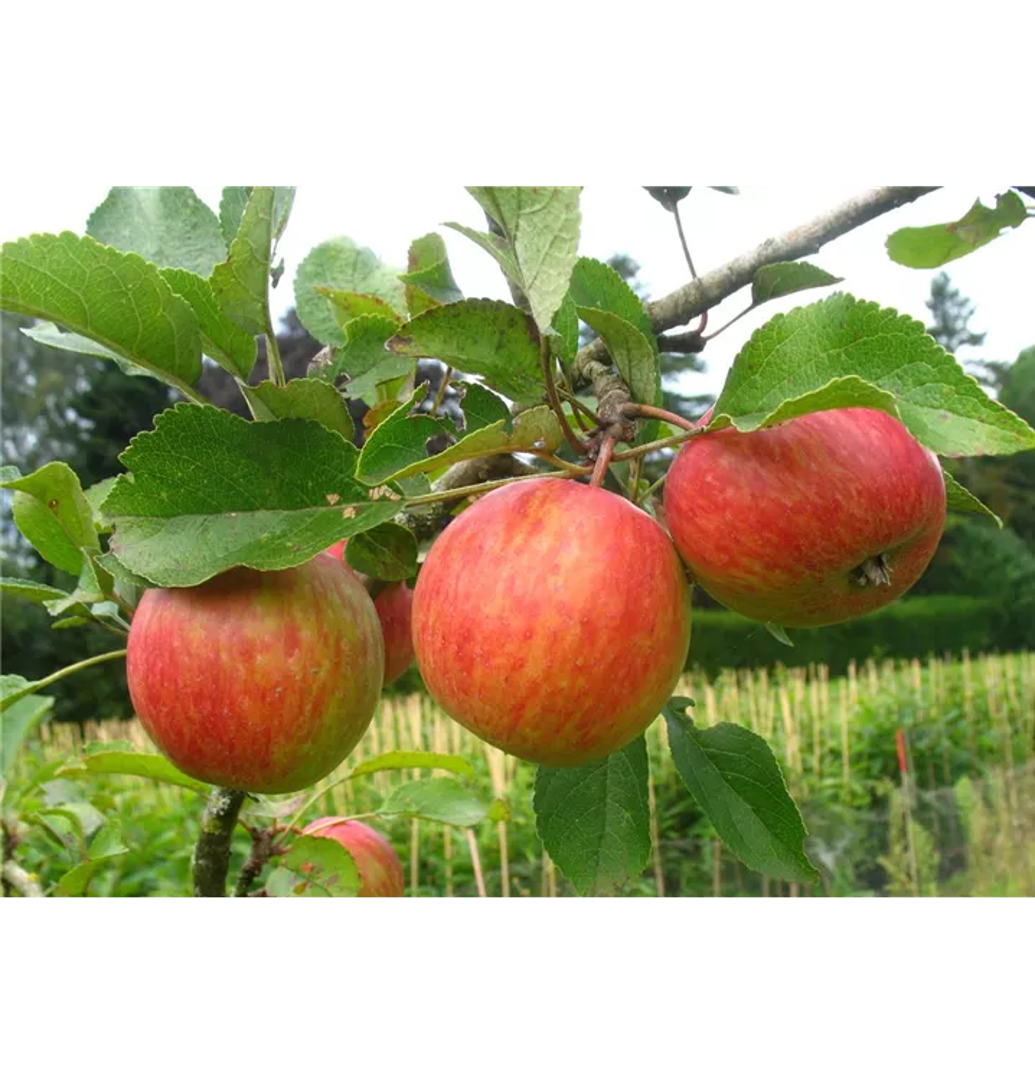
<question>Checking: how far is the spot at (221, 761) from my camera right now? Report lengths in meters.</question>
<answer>about 0.436 m</answer>
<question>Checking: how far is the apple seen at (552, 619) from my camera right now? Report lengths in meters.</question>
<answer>about 0.391 m</answer>
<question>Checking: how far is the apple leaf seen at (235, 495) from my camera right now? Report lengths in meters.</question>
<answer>about 0.413 m</answer>
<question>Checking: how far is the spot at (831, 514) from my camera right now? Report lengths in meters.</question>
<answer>about 0.394 m</answer>
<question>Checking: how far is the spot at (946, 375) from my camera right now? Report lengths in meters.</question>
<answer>about 0.372 m</answer>
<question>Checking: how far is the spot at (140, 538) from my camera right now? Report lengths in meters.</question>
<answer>about 0.407 m</answer>
